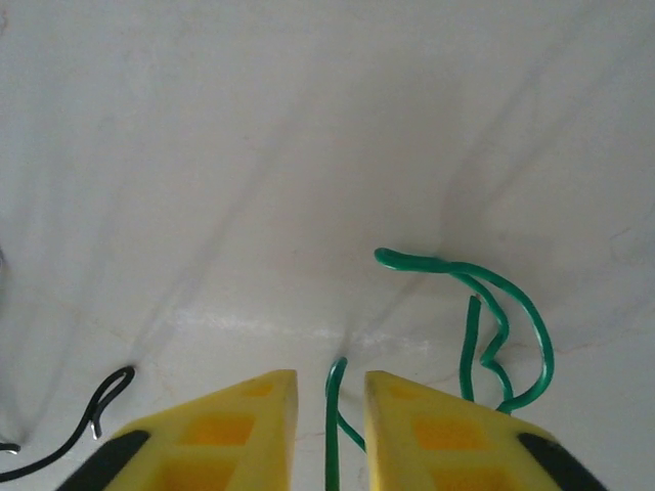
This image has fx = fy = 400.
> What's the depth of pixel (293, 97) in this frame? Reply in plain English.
Roughly 10.2 centimeters from the viewpoint.
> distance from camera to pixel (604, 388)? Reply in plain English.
About 11.3 centimeters.
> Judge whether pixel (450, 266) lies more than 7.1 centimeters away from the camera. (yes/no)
yes
